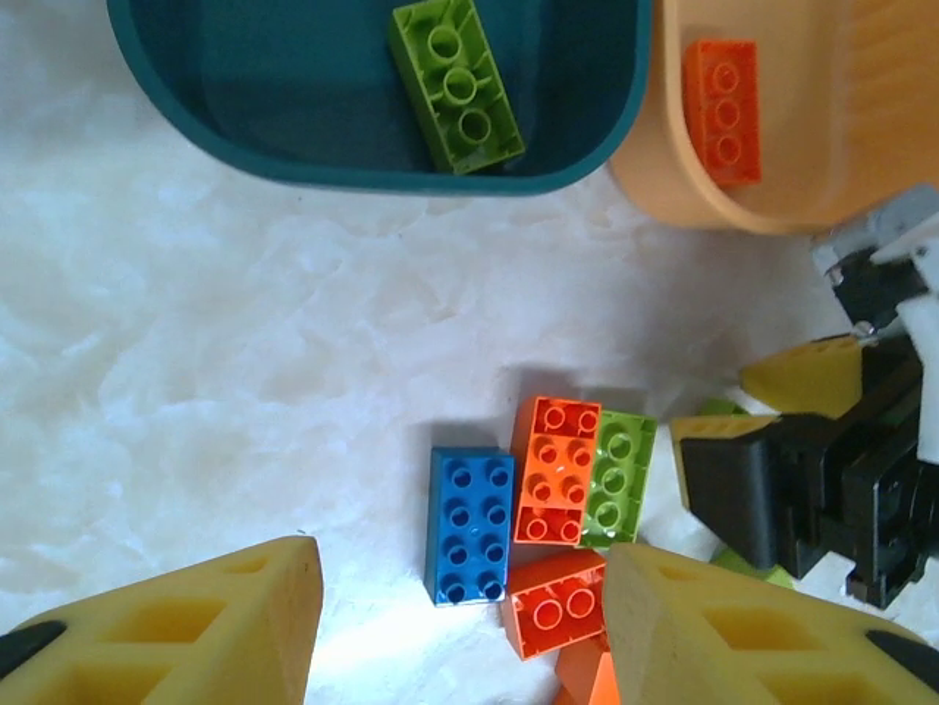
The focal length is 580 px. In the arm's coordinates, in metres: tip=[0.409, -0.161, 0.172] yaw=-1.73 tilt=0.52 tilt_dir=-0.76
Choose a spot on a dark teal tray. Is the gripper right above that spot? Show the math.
Dark teal tray: pixel (285, 87)
Going straight down, the gripper lands at: (348, 428)
Offset right in the picture ≈ -0.026 m
Offset up in the picture ≈ 0.135 m
Picture right, in the arm's axes = (cos(yaw), sin(yaw)) = (cos(-1.73), sin(-1.73)) = (-0.159, -0.987)
Picture up, in the arm's axes = (-sin(yaw), cos(yaw)) = (0.987, -0.159)
Move = offset right × picture right + offset up × picture up = -0.026 × (-0.159, -0.987) + 0.135 × (0.987, -0.159) = (0.137, 0.004) m
New position = tip + move = (0.409, -0.161) + (0.137, 0.004) = (0.546, -0.157) m
Length of the move = √(0.137² + 0.004²) = 0.137 m
Lined up (within 0.02 m)? 0.137 ≥ 0.02, so no
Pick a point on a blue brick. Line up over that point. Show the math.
Blue brick: pixel (471, 478)
Going straight down, the gripper lands at: (348, 428)
Offset right in the picture ≈ 0.047 m
Offset up in the picture ≈ -0.019 m
Picture right, in the arm's axes = (cos(yaw), sin(yaw)) = (cos(-1.73), sin(-1.73)) = (-0.159, -0.987)
Picture up, in the arm's axes = (-sin(yaw), cos(yaw)) = (0.987, -0.159)
Move = offset right × picture right + offset up × picture up = 0.047 × (-0.159, -0.987) + (-0.019) × (0.987, -0.159) = (-0.026, -0.043) m
New position = tip + move = (0.409, -0.161) + (-0.026, -0.043) = (0.383, -0.204) m
Length of the move = √((-0.026)² + (-0.043)²) = 0.050 m
Already lined up (within 0.02 m)? 0.050 ≥ 0.02, so no
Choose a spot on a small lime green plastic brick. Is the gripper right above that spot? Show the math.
Small lime green plastic brick: pixel (627, 436)
Going straight down, the gripper lands at: (348, 428)
Offset right in the picture ≈ 0.125 m
Offset up in the picture ≈ -0.006 m
Picture right, in the arm's axes = (cos(yaw), sin(yaw)) = (cos(-1.73), sin(-1.73)) = (-0.159, -0.987)
Picture up, in the arm's axes = (-sin(yaw), cos(yaw)) = (0.987, -0.159)
Move = offset right × picture right + offset up × picture up = 0.125 × (-0.159, -0.987) + (-0.006) × (0.987, -0.159) = (-0.026, -0.122) m
New position = tip + move = (0.409, -0.161) + (-0.026, -0.122) = (0.383, -0.283) m
Length of the move = √((-0.026)² + (-0.122)²) = 0.125 m
Lined up (within 0.02 m)? 0.125 ≥ 0.02, so no
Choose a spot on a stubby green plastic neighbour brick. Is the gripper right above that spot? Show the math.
Stubby green plastic neighbour brick: pixel (442, 52)
Going straight down, the gripper lands at: (348, 428)
Offset right in the picture ≈ 0.033 m
Offset up in the picture ≈ 0.150 m
Picture right, in the arm's axes = (cos(yaw), sin(yaw)) = (cos(-1.73), sin(-1.73)) = (-0.159, -0.987)
Picture up, in the arm's axes = (-sin(yaw), cos(yaw)) = (0.987, -0.159)
Move = offset right × picture right + offset up × picture up = 0.033 × (-0.159, -0.987) + 0.150 × (0.987, -0.159) = (0.143, -0.056) m
New position = tip + move = (0.409, -0.161) + (0.143, -0.056) = (0.552, -0.217) m
Length of the move = √(0.143² + (-0.056)²) = 0.154 m
Lined up (within 0.02 m)? 0.154 ≥ 0.02, so no
